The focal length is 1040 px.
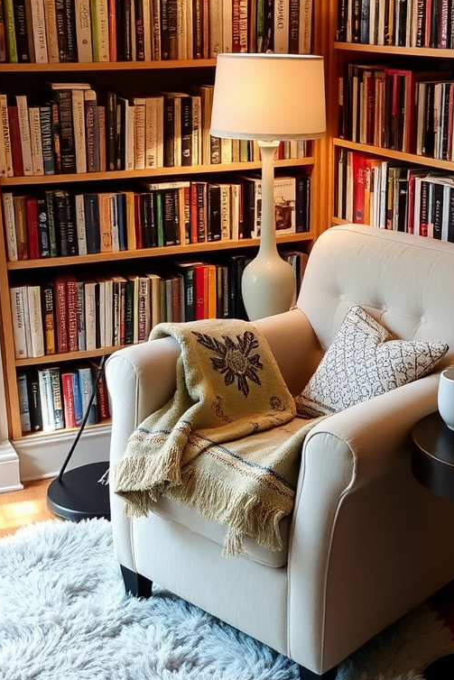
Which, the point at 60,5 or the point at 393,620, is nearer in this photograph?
the point at 393,620

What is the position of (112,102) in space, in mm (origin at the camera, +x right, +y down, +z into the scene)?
(-349, -728, 3184)

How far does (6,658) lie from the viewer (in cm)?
241

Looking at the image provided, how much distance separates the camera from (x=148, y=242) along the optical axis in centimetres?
335

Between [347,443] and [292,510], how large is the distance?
0.68ft

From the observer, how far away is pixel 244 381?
257 centimetres

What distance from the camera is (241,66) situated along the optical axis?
2.87m

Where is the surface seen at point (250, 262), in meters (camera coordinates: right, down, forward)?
(0.07, -0.24, 3.15)

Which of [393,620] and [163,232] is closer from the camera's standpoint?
[393,620]

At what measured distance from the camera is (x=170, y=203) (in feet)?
10.9

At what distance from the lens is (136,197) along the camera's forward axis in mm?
3285

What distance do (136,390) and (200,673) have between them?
0.66m

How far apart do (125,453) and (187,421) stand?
18cm

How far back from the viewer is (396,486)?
2.25m

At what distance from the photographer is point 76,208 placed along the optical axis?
10.6ft

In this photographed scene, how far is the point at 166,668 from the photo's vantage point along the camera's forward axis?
237 cm

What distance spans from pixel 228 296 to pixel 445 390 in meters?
1.44

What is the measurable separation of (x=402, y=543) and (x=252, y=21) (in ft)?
5.93

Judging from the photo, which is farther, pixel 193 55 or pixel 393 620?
pixel 193 55

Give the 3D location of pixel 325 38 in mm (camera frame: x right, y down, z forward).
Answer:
(322, -989, 3364)

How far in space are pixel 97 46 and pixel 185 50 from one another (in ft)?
0.93
